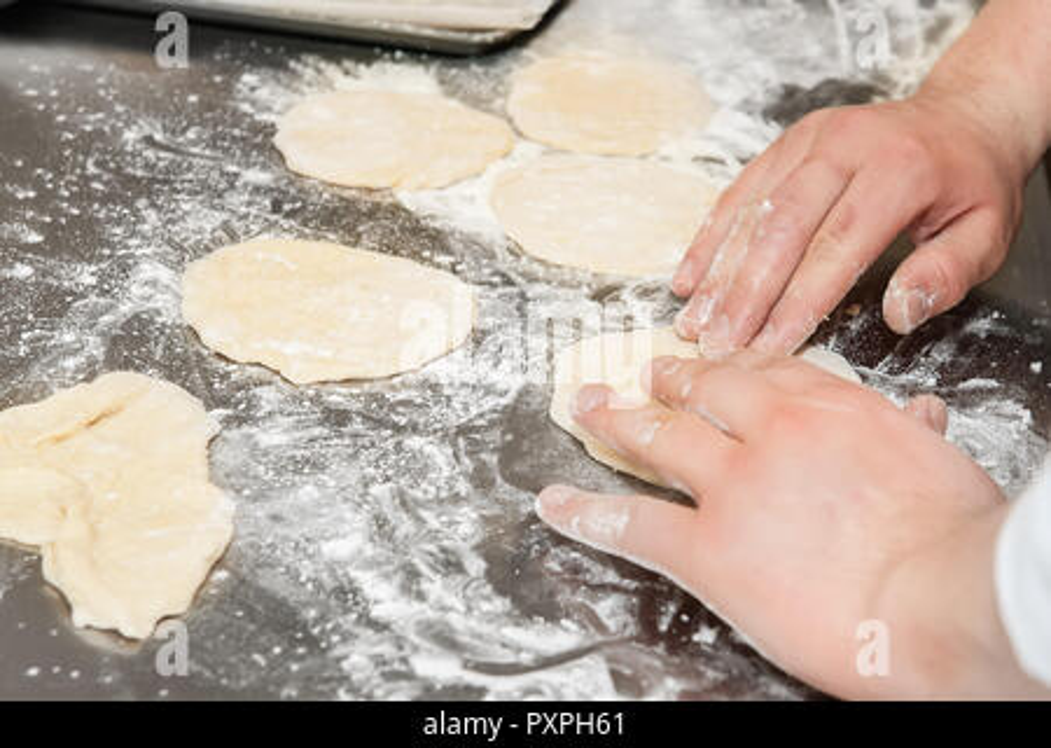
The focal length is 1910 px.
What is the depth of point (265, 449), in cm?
69.8
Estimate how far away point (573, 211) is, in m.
0.824
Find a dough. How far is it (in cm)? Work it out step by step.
Pixel: (627, 379)
Edges: (554, 391), (841, 356)
Apparent span = √((841 - 554)² + (391 - 356)²) = 289 px
Actual span ≈ 11.3 cm
Distance from the camera = focal length · actual span / apparent span = 1910 · 11.3 / 289 = 74.7 cm
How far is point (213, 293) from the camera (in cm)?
76.2
